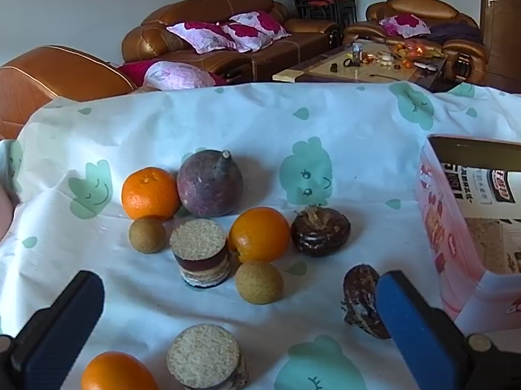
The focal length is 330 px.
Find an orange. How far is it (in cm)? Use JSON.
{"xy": [118, 385], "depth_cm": 11.6}
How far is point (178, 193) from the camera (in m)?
0.244
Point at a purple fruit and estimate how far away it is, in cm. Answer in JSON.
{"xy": [208, 177], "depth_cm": 23.1}
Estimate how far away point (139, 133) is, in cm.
29.0
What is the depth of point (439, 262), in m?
0.176
